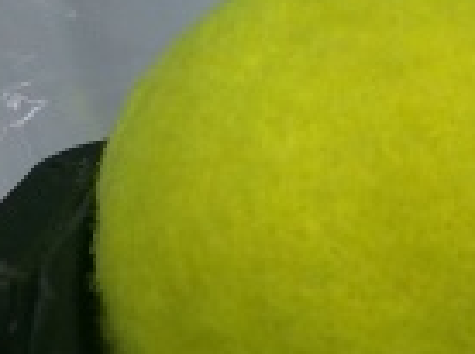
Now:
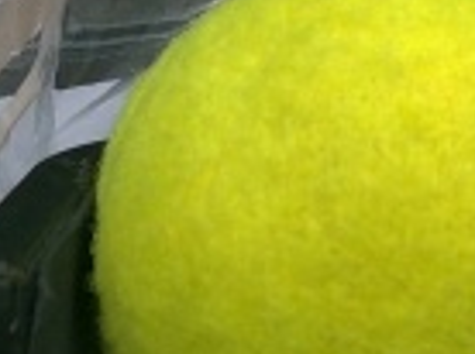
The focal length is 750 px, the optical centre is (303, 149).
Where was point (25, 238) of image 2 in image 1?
on the gripper
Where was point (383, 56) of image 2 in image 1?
moved
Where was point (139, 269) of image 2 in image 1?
on the gripper
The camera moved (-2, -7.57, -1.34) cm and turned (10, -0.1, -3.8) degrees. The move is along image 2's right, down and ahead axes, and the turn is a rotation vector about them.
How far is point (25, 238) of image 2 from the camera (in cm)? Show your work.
In image 1: it moves with the camera, so can't triangulate
Estimated depth ≈ 7.0 cm
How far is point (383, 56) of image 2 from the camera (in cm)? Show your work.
In image 1: it moved, so can't triangulate
Estimated depth ≈ 5.3 cm
